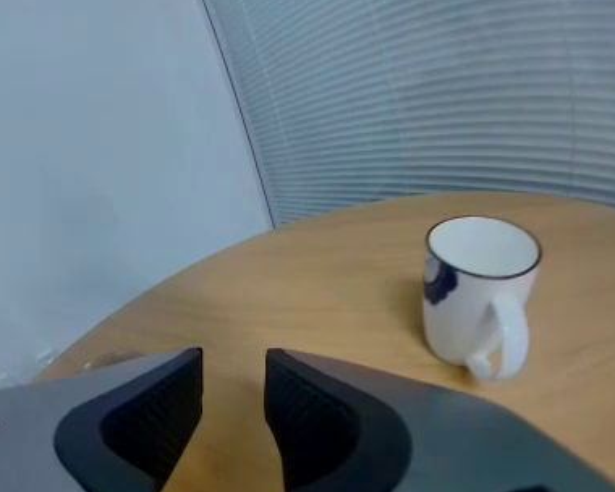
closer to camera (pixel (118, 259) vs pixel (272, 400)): pixel (272, 400)
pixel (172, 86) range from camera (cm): 67.5
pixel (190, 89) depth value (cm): 71.4
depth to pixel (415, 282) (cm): 26.6
